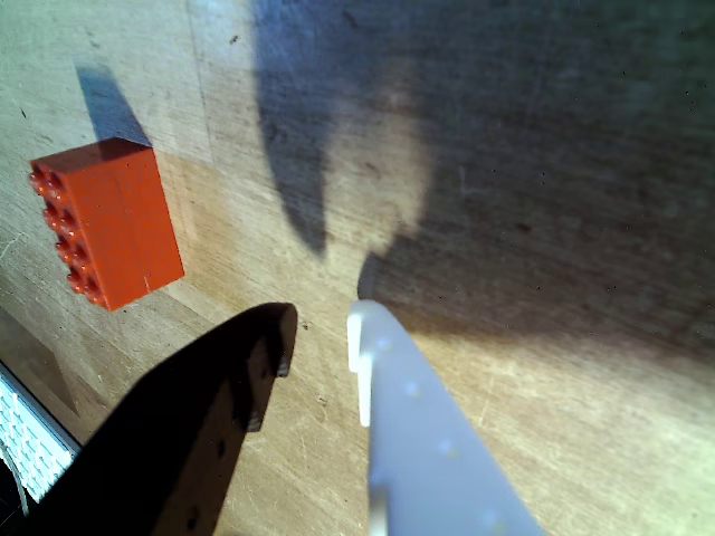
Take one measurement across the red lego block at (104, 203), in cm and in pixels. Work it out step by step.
True size ≈ 4.2 cm
Edges: (85, 145), (136, 299)
Apparent size = √((136 − 85)² + (299 − 145)²) = 162 px
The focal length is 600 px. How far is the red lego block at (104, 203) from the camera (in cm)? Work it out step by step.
Distance from the camera = focal length × true size ÷ apparent size = 600 × 4.2 ÷ 162 = 15.6 cm
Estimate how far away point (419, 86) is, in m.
0.090
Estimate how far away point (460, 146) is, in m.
0.091
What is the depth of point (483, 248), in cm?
9.7
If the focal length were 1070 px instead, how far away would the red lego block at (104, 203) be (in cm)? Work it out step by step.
Distance from the camera = focal length × true size ÷ apparent size = 1070 × 4.2 ÷ 162 = 27.7 cm
